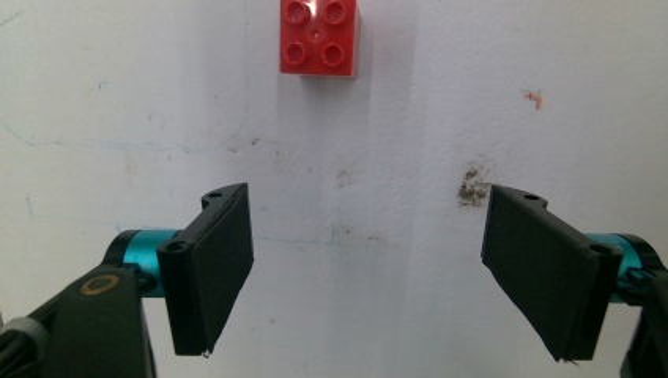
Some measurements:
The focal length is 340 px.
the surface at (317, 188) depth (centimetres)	20.0
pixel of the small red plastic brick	(319, 38)
